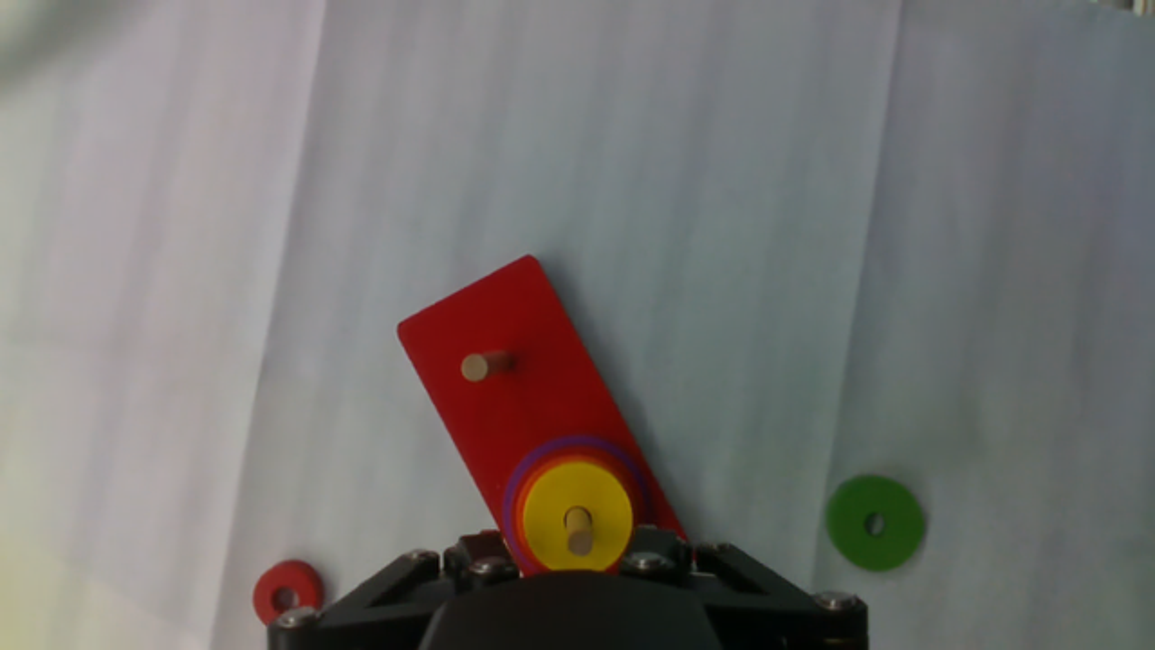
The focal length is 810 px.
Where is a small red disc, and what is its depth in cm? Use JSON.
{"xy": [291, 587], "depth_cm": 30.1}
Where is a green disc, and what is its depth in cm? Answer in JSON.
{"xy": [876, 524], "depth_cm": 30.4}
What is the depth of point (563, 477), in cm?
26.7
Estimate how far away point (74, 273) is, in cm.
30.9
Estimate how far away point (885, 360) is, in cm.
31.0
